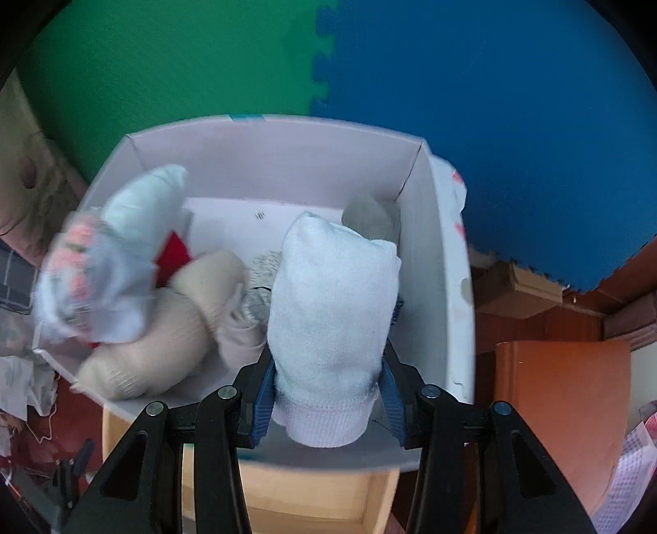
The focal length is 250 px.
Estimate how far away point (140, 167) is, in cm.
20.5
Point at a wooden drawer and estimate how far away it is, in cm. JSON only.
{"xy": [352, 493], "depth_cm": 28.3}
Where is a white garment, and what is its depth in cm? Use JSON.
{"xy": [336, 284], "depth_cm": 8.7}
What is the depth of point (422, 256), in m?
0.171
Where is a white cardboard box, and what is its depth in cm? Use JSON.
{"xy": [256, 171], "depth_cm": 23.8}
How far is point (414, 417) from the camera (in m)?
0.068
